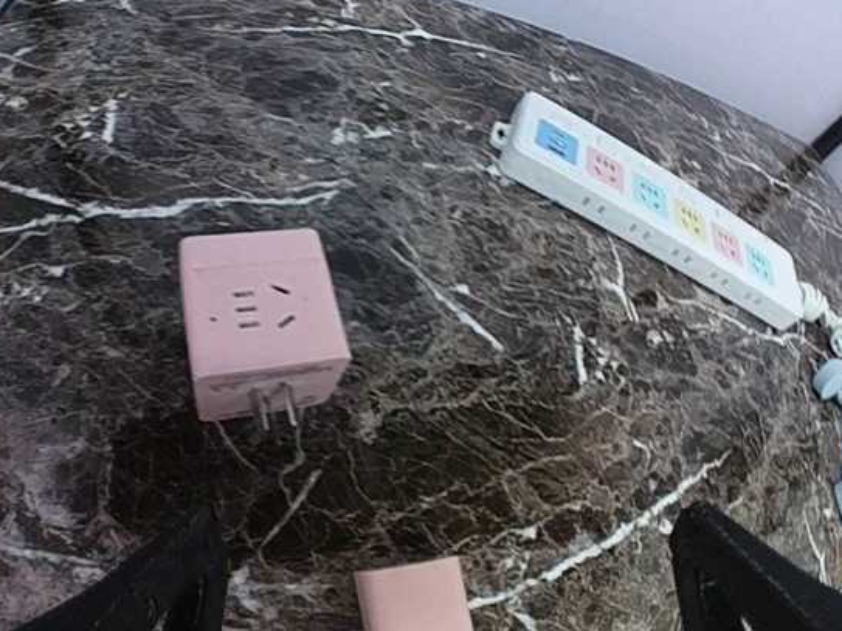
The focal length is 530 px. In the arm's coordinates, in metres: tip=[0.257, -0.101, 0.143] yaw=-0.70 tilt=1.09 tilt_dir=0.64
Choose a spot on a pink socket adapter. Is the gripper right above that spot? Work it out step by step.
Pink socket adapter: at (269, 352)
Where the gripper would land: (327, 567)
Gap right in the picture ≈ -0.037 m
Gap up in the picture ≈ 0.071 m
Picture right, in the arm's axes = (cos(yaw), sin(yaw)) = (cos(-0.70), sin(-0.70)) = (0.765, -0.644)
Picture up, in the arm's axes = (-sin(yaw), cos(yaw)) = (0.644, 0.765)
Move = gap right × picture right + gap up × picture up = -0.037 × (0.765, -0.644) + 0.071 × (0.644, 0.765) = (0.017, 0.078) m
Target = tip + move = (0.257, -0.101) + (0.017, 0.078) = (0.274, -0.023) m
Length of the move = √(0.017² + 0.078²) = 0.080 m
Lined up (within 0.02 m)? 0.080 ≥ 0.02, so no
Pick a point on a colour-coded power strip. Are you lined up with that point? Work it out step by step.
Colour-coded power strip: at (555, 152)
Where the gripper would land: (327, 567)
Gap right in the picture ≈ 0.125 m
Gap up in the picture ≈ 0.262 m
Picture right, in the arm's axes = (cos(yaw), sin(yaw)) = (cos(-0.70), sin(-0.70)) = (0.765, -0.644)
Picture up, in the arm's axes = (-sin(yaw), cos(yaw)) = (0.644, 0.765)
Move = gap right × picture right + gap up × picture up = 0.125 × (0.765, -0.644) + 0.262 × (0.644, 0.765) = (0.264, 0.120) m
Target = tip + move = (0.257, -0.101) + (0.264, 0.120) = (0.521, 0.019) m
Length of the move = √(0.264² + 0.120²) = 0.290 m
Lined up (within 0.02 m)? 0.290 ≥ 0.02, so no
